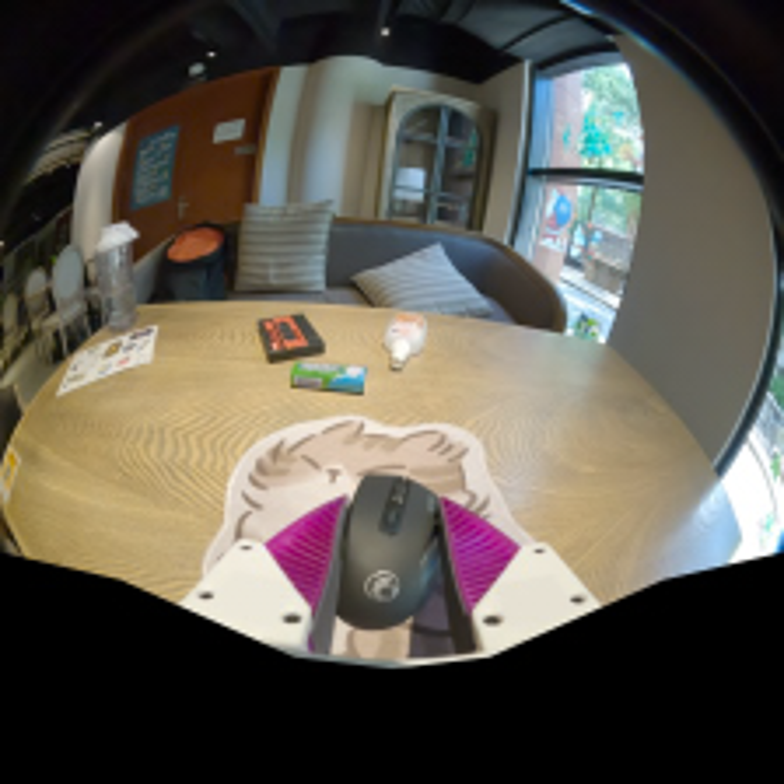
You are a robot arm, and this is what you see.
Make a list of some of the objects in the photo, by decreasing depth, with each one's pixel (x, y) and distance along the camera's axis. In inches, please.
1. glass door cabinet: [439, 145], 68.1 in
2. gray sofa: [516, 292], 49.0 in
3. striped pillow: [425, 278], 47.9 in
4. striped pillow: [278, 246], 46.5 in
5. black orange bag: [194, 260], 39.2 in
6. white plastic bottle: [404, 337], 17.1 in
7. black orange box: [288, 337], 16.1 in
8. green blue box: [320, 376], 13.4 in
9. cartoon mouse pad: [295, 470], 9.7 in

